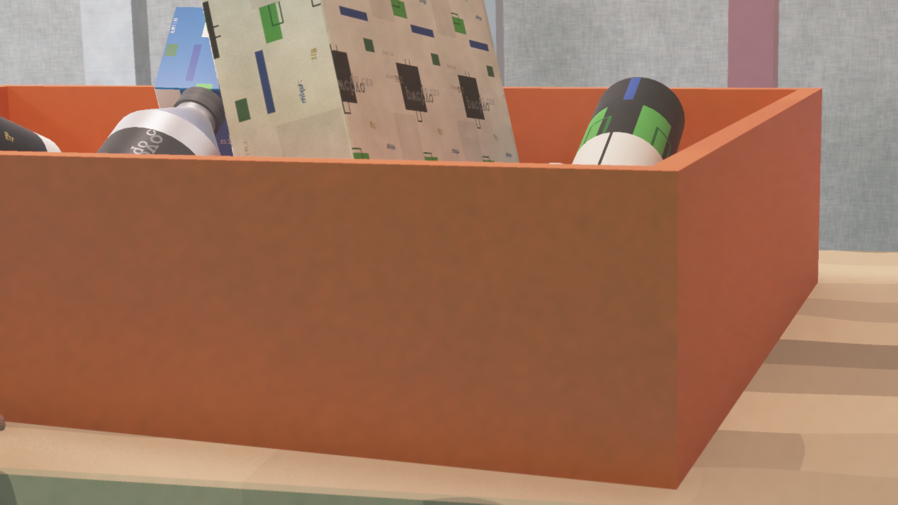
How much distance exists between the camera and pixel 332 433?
0.605 m

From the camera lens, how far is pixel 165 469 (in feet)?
1.947

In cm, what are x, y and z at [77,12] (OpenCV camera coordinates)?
(-104.2, -67.2, 417.4)

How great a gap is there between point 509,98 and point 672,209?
1.422ft

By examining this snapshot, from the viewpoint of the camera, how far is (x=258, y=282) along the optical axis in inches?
23.84

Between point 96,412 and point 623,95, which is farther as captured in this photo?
point 623,95

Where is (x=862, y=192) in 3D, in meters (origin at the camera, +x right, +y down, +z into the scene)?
(1.095, -0.159, 3.940)

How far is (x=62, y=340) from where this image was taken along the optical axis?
25.43 inches

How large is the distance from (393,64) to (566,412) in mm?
221

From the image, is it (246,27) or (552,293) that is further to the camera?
(246,27)

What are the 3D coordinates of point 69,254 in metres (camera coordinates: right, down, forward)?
(-0.162, 0.001, 0.636)

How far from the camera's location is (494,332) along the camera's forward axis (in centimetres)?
57.2

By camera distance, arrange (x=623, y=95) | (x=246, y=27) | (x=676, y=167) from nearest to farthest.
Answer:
1. (x=676, y=167)
2. (x=246, y=27)
3. (x=623, y=95)

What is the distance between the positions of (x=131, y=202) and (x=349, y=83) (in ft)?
0.366

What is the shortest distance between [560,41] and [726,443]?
3443 mm

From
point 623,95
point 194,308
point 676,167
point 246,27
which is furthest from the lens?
point 623,95

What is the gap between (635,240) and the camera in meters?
0.545

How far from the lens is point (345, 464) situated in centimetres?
59.4

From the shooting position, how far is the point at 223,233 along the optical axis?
0.607 m

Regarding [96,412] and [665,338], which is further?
[96,412]

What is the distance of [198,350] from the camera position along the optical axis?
2.039ft

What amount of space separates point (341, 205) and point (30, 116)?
582 millimetres

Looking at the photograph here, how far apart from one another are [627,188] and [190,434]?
220 millimetres
